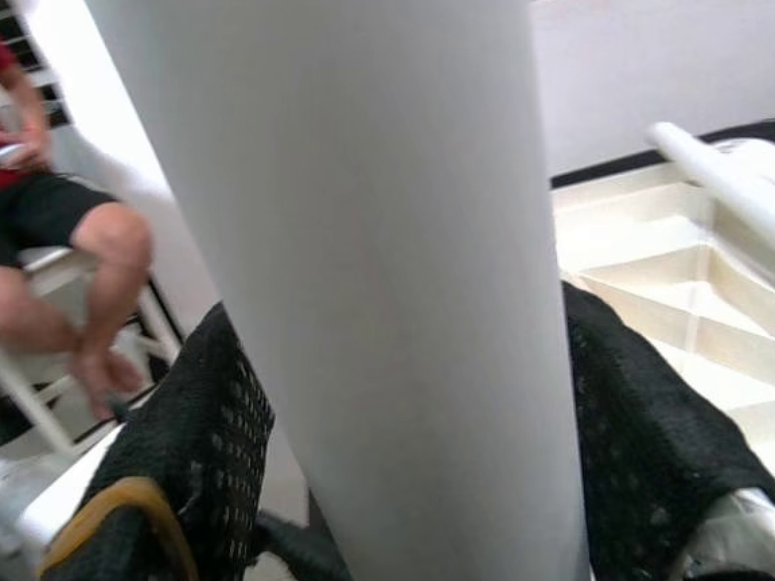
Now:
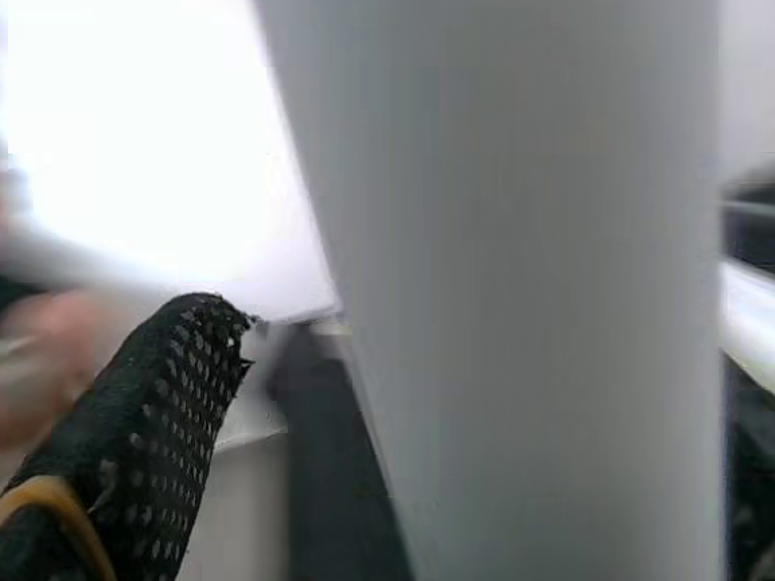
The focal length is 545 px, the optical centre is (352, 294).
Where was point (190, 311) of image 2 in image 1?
on the gripper
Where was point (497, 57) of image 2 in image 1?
out of view
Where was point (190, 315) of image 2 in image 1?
on the gripper
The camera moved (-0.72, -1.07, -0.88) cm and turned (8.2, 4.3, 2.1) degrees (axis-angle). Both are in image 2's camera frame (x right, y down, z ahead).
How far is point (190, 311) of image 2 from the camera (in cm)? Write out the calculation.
In image 1: it moves with the camera, so can't triangulate
Estimated depth ≈ 8.6 cm
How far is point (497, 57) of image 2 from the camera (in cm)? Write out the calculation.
In image 1: out of view, so can't triangulate
Estimated depth ≈ 5.3 cm
